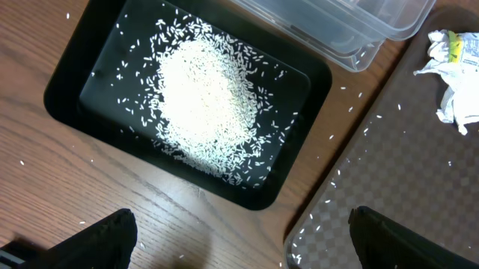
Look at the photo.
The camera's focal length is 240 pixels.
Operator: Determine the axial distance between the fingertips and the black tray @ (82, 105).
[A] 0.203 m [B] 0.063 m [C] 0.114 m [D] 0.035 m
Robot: [A]
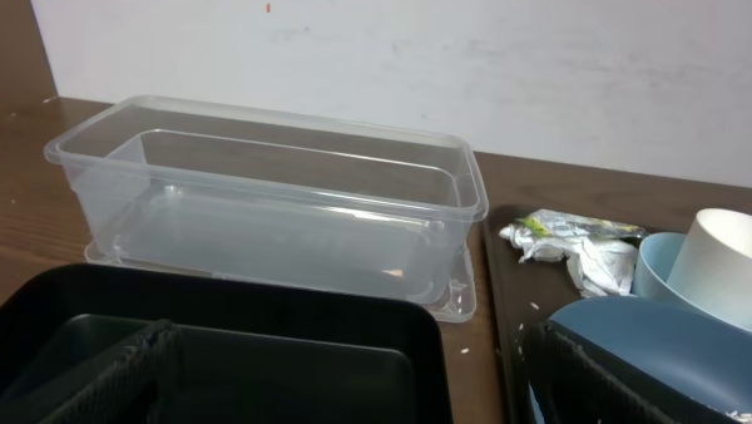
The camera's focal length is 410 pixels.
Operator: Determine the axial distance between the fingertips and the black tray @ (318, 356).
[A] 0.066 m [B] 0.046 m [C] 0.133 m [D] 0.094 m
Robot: [C]
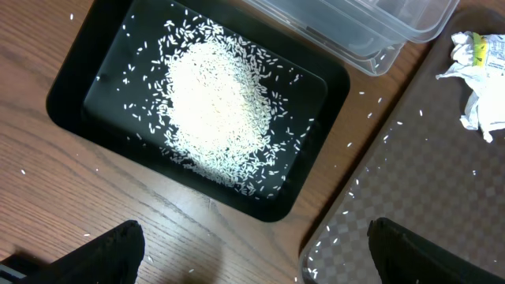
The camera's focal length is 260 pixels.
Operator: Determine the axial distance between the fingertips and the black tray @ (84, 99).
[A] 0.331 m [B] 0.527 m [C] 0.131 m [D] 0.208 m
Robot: [D]
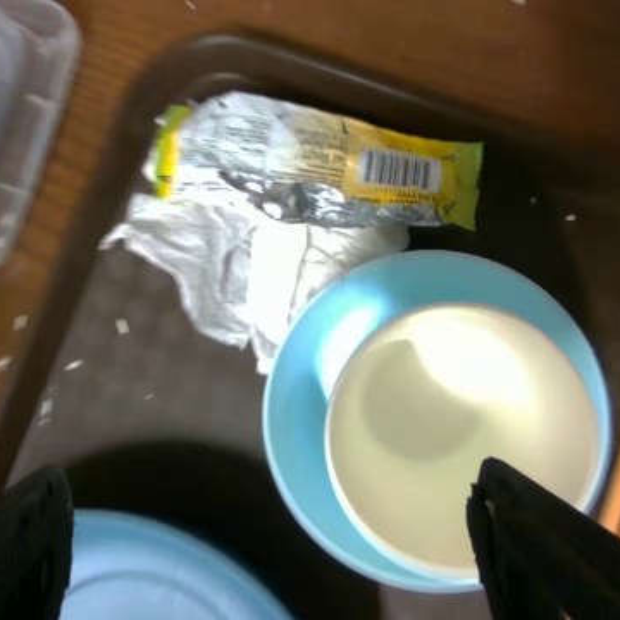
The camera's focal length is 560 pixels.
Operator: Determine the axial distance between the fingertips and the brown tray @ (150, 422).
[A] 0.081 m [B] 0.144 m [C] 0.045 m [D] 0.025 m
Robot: [B]
